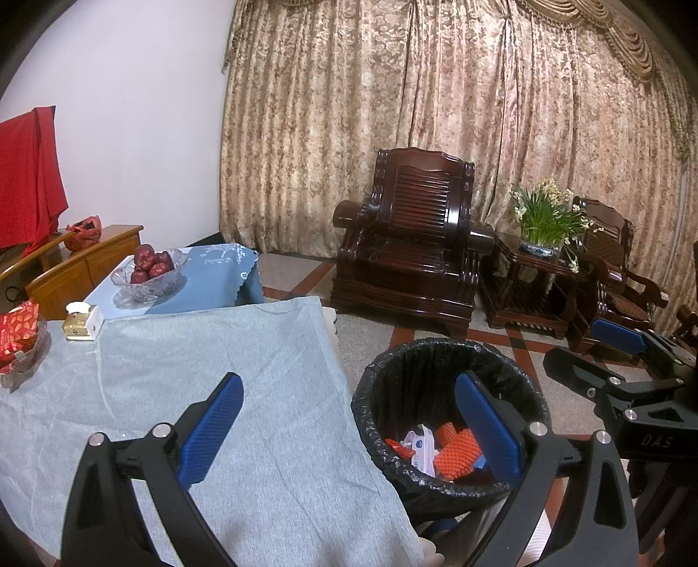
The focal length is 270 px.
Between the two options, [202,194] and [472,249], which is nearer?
[472,249]

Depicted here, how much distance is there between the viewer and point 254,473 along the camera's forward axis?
0.903ft

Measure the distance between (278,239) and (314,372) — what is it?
82.72 inches

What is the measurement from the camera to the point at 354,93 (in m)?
1.634

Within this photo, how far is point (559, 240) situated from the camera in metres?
1.230

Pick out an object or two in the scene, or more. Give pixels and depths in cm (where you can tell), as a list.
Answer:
- dish (17, 336)
- black liner (449, 349): 50.4 cm
- grey cloth (196, 384): 39.6 cm
- small box (80, 325)

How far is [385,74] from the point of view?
4.825ft

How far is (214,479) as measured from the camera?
0.255 meters

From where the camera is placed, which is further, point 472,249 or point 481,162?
point 481,162

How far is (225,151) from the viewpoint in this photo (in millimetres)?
2072

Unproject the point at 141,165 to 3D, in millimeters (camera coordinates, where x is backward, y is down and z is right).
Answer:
(-1326, -963, -1516)

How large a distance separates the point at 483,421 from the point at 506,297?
157.4 centimetres

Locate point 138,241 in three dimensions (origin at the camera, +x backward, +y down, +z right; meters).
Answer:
(-1.152, -0.319, -1.208)

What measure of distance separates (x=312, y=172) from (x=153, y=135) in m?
1.376

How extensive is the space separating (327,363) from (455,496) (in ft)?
0.963

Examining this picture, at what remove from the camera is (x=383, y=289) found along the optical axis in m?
1.394

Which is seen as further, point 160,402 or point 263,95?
point 263,95

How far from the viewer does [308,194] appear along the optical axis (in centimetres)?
211.7
